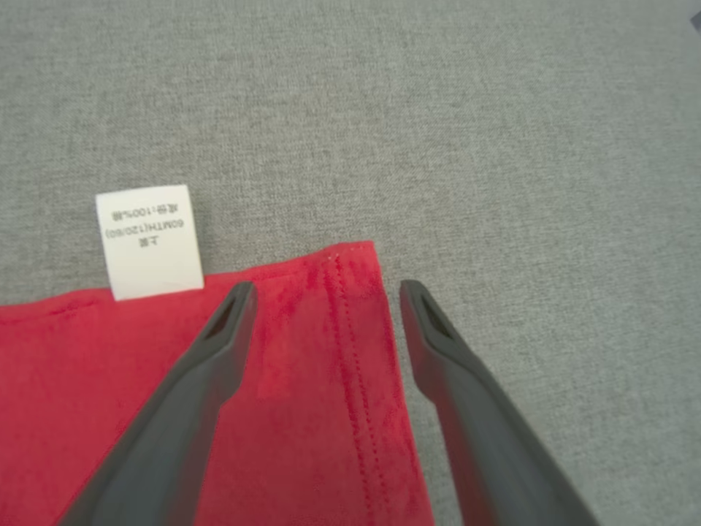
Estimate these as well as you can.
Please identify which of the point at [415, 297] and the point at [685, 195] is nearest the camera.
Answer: the point at [415, 297]
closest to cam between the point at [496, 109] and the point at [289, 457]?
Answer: the point at [289, 457]
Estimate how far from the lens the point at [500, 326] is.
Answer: 13.8 cm
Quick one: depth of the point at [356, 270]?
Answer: 12.5 cm
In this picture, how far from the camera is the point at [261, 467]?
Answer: 10.5 cm
